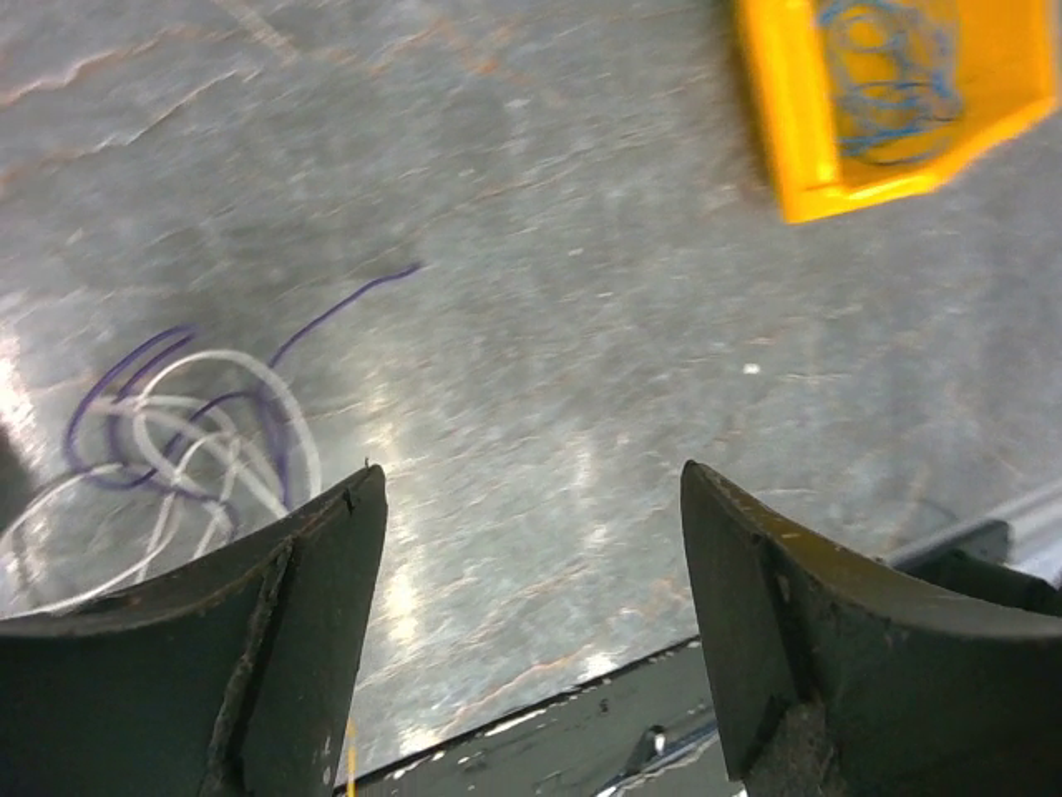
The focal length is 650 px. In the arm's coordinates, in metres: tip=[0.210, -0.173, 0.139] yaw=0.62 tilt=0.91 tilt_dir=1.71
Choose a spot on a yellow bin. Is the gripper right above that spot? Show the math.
Yellow bin: at (1004, 70)
Spot straight below the gripper: (367, 425)
Offset right in the picture ≈ 0.357 m
Offset up in the picture ≈ 0.187 m
Picture right, in the arm's axes = (cos(yaw), sin(yaw)) = (cos(0.62), sin(0.62)) = (0.814, 0.581)
Picture up, in the arm's axes = (-sin(yaw), cos(yaw)) = (-0.581, 0.814)
Move = offset right * picture right + offset up * picture up = 0.357 * (0.814, 0.581) + 0.187 * (-0.581, 0.814) = (0.182, 0.360) m
Target = tip + move = (0.210, -0.173) + (0.182, 0.360) = (0.392, 0.187) m
Distance to move = sqrt(0.182^2 + 0.360^2) = 0.403 m
Lined up (within 0.02 m)? 0.403 >= 0.02, so no
